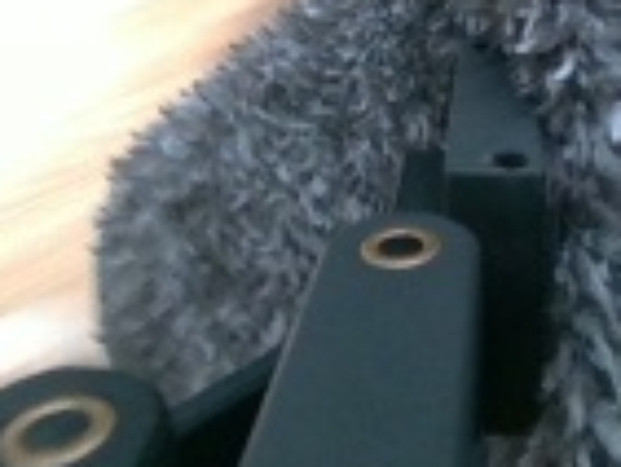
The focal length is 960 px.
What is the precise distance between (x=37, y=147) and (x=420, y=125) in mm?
270

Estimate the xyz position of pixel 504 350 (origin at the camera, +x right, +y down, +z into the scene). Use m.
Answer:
(0.018, 0.011, 0.087)

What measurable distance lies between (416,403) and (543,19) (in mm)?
46

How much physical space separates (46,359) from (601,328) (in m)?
0.253

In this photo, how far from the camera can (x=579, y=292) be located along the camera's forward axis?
0.084m

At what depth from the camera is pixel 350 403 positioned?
0.063 meters

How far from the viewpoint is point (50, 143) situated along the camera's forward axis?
0.369 metres

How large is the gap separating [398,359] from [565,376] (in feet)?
0.082

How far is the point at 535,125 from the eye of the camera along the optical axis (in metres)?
0.088

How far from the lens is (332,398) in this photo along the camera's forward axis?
0.210ft

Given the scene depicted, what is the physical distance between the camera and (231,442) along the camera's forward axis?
3.10 inches

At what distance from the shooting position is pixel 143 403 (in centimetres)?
6.9

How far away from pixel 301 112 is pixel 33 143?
0.826 ft

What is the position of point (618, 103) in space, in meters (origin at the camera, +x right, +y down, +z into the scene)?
(0.028, -0.012, 0.085)

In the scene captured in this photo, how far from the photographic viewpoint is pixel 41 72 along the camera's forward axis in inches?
15.43

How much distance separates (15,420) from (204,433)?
0.045 ft

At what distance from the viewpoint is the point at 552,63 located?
9.0cm

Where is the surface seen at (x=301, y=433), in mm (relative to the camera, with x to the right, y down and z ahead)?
(0, 12, 62)
